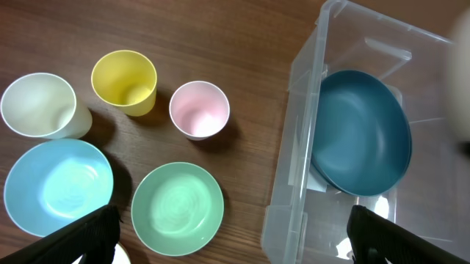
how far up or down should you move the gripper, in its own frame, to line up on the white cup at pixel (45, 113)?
4.5 cm down
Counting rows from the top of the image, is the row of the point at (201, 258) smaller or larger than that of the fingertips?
Larger
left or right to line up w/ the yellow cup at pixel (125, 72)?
Left
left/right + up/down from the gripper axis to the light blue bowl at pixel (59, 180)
24.4 cm to the left; 13.1 cm down
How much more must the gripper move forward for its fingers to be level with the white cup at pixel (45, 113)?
Approx. 22.8 cm
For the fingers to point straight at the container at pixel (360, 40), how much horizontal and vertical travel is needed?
19.9 cm to the right; 3.8 cm up
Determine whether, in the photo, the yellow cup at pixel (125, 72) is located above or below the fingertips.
Above
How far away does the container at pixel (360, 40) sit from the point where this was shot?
Approx. 37.8 cm
